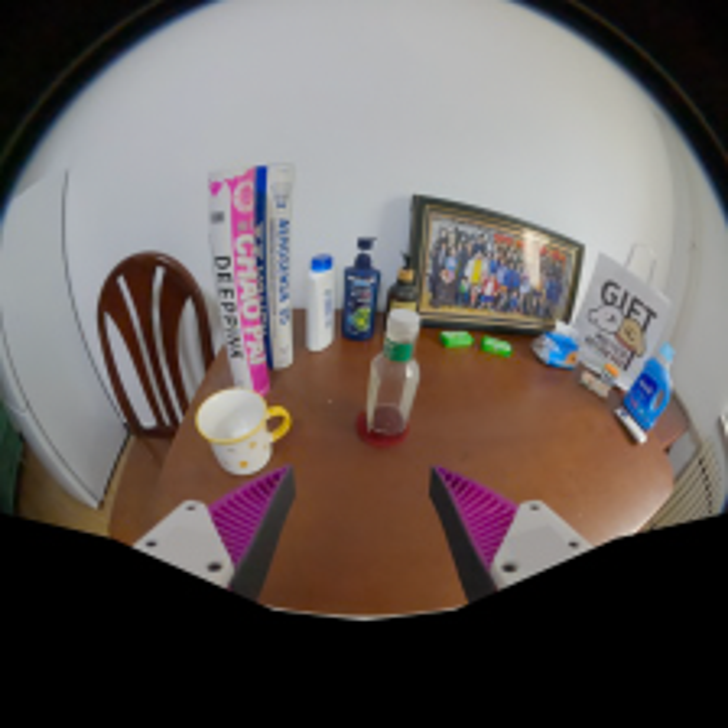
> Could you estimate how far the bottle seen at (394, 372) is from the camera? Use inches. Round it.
14 inches or so.
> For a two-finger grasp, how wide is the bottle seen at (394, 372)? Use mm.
Looks like 59 millimetres.
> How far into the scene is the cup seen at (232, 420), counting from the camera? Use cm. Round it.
I'd estimate 39 centimetres.
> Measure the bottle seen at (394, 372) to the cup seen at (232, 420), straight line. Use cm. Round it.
The distance is about 25 centimetres.
